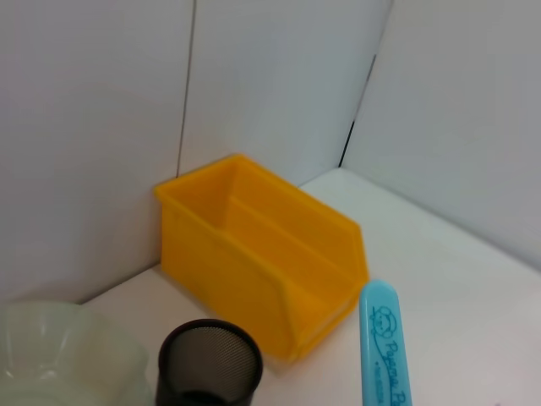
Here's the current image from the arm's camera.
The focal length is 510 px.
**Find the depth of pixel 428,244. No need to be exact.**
78 cm.

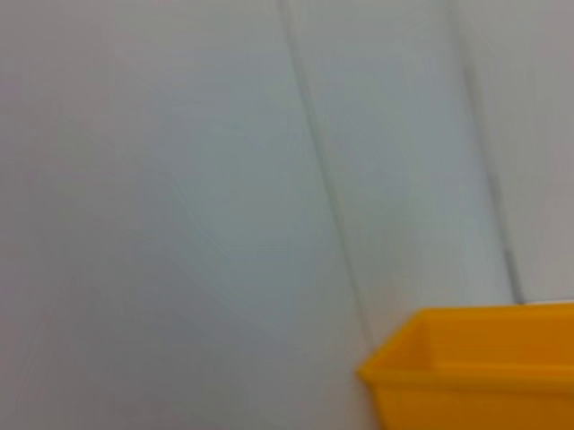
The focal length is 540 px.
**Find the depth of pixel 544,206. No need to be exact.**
79 cm.

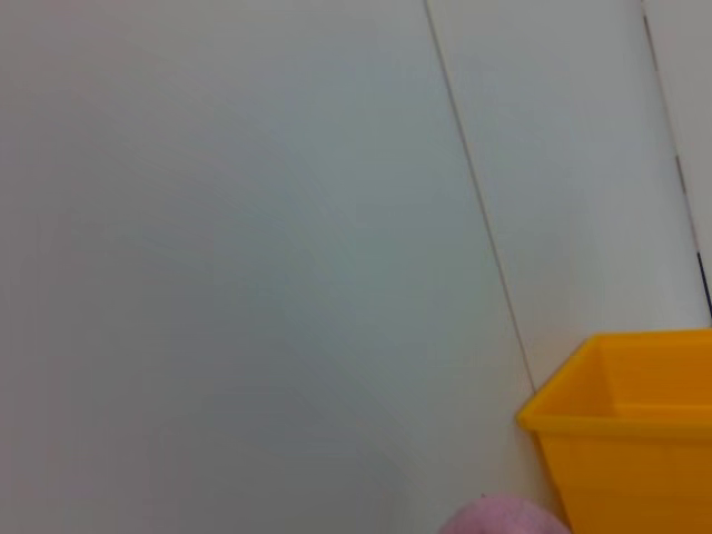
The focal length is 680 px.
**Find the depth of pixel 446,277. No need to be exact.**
44 cm.

